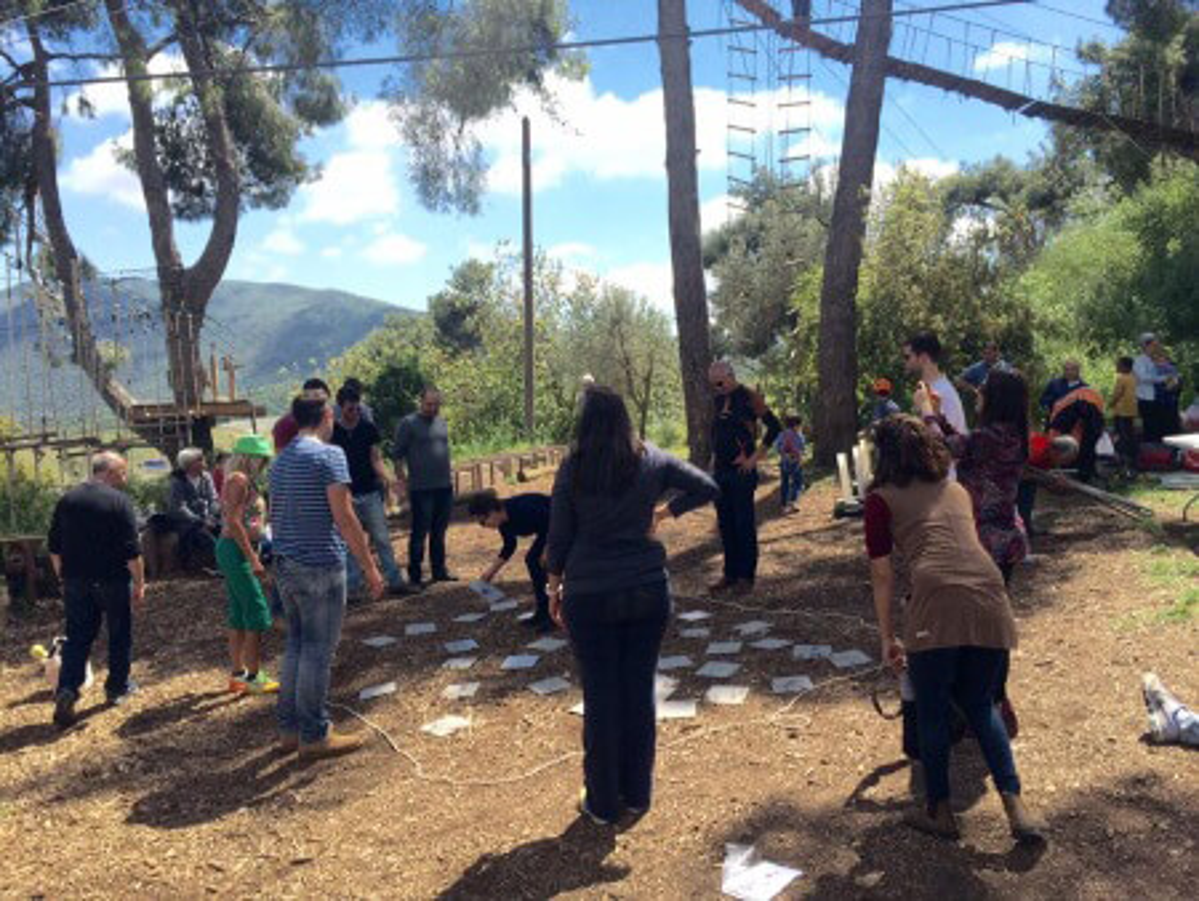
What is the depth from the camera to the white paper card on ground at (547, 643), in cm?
661.5
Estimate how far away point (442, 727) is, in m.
5.344
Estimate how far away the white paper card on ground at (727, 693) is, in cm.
544.3
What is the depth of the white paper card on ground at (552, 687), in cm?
580.5
